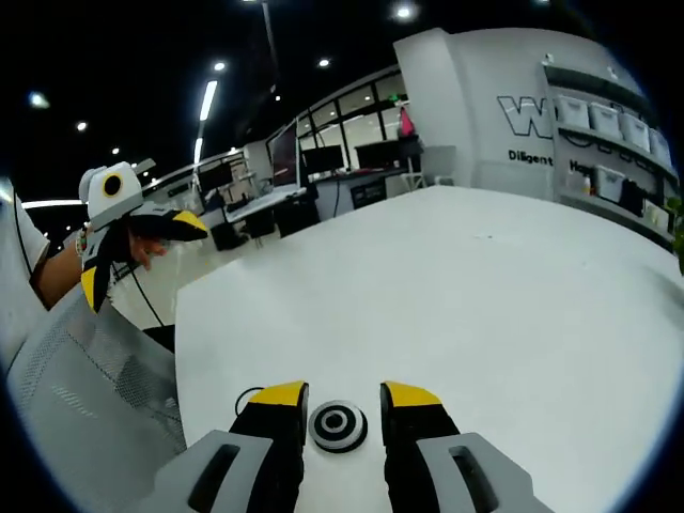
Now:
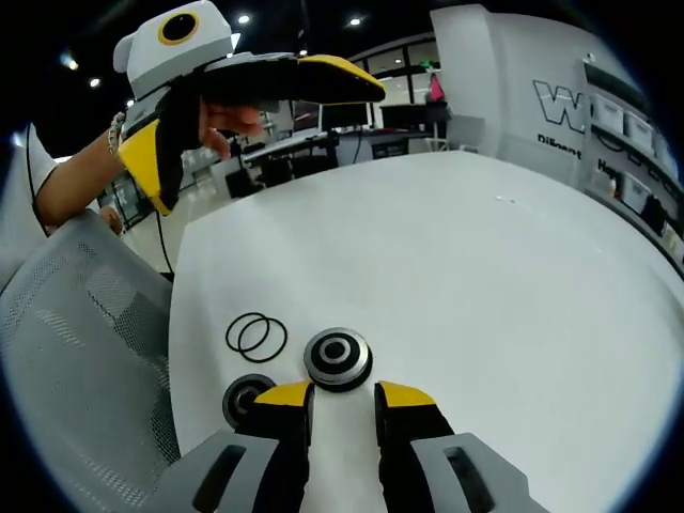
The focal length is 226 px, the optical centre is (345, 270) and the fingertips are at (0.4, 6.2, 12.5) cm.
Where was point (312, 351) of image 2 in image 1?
[315, 422]
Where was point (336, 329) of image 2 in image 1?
[334, 402]
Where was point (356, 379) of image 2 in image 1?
[354, 442]
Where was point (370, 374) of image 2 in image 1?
[366, 437]
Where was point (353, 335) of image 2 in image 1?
[348, 405]
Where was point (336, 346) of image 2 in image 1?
[335, 418]
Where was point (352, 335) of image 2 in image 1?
[347, 406]
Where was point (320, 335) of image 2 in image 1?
[320, 407]
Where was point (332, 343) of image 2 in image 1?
[332, 415]
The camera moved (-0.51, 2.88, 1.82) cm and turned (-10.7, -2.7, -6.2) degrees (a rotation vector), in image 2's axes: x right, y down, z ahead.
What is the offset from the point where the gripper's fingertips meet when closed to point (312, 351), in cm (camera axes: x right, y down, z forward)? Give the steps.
Match in image 1: (315, 422)
Lens distortion: too large to triangulate
Depth by eye ≈ 13.8 cm
Right of the camera ≈ -2.1 cm
Down from the camera ≈ 5.2 cm
Offset = (right, down, depth) - fingertips = (-2.1, 5.2, 13.8) - (0.4, 6.2, 12.5) = (-2.5, -1.0, 1.3) cm
Between the fingers? maybe
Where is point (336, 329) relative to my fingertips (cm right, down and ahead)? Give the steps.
Match in image 1: (334, 402)
Lens distortion: too large to triangulate
Depth by eye ≈ 15.1 cm
Right of the camera = (x - centre x) × depth / focal length = (336 - 345) × 15.1 / 226 = -0.6 cm
Down from the camera = (y - centre y) × depth / focal length = (329 - 270) × 15.1 / 226 = 3.9 cm
Offset = (right, down, depth) - fingertips = (-0.6, 3.9, 15.1) - (0.4, 6.2, 12.5) = (-1.0, -2.3, 2.6) cm
Between the fingers? no
